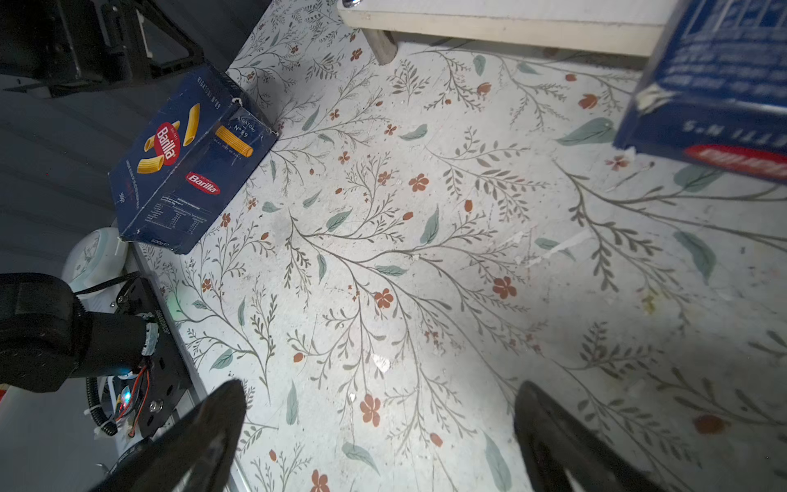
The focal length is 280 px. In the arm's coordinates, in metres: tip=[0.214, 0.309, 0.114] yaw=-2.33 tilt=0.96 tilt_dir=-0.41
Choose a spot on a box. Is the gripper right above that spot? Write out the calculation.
Box: at (209, 137)
Where the gripper would land: (451, 387)
Gap right in the picture ≈ -0.223 m
Gap up in the picture ≈ 0.222 m
Picture right, in the arm's axes = (cos(yaw), sin(yaw)) = (cos(-2.33), sin(-2.33)) = (-0.688, -0.725)
Picture up, in the arm's axes = (-sin(yaw), cos(yaw)) = (0.725, -0.688)
Move = gap right × picture right + gap up × picture up = -0.223 × (-0.688, -0.725) + 0.222 × (0.725, -0.688) = (0.314, 0.009) m
Target = tip + move = (0.214, 0.309) + (0.314, 0.009) = (0.528, 0.318) m
Length of the move = √(0.314² + 0.009²) = 0.314 m
Lined up (within 0.02 m)? 0.314 ≥ 0.02, so no
